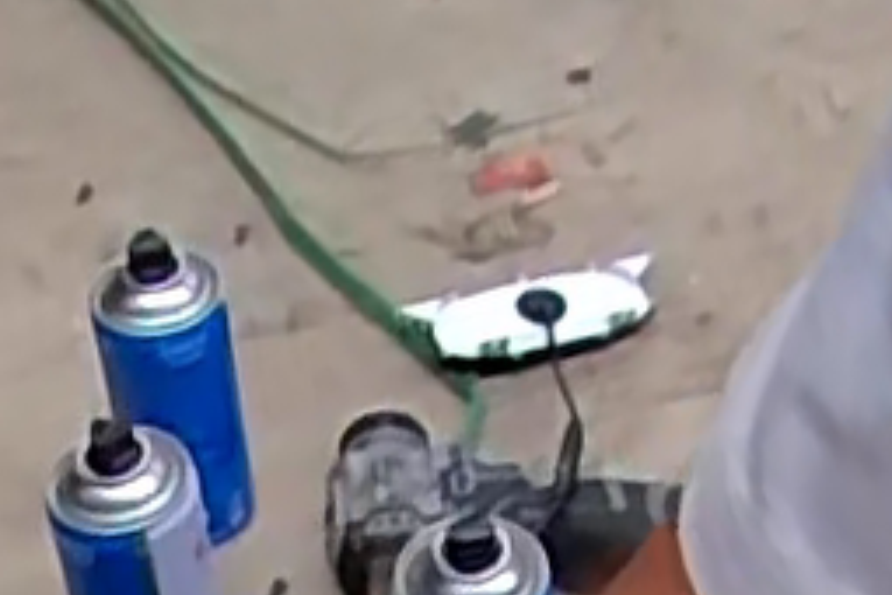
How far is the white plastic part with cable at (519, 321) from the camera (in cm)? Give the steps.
Endpoints: (401, 313), (653, 257)
Actual size ≈ 15.1 cm
Apparent size = √((653 − 401)² + (313 − 257)²) = 258 px
Focal length ≈ 2000 px
Depth = focal length × actual size / apparent size = 2000 × 15.1 / 258 = 117.1 cm
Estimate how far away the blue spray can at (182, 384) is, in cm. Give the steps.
Endpoints: (145, 227), (215, 544)
Actual size ≈ 16.1 cm
Apparent size = √((215 − 145)² + (544 − 227)²) = 325 px
Depth = focal length × actual size / apparent size = 2000 × 16.1 / 325 = 99.1 cm
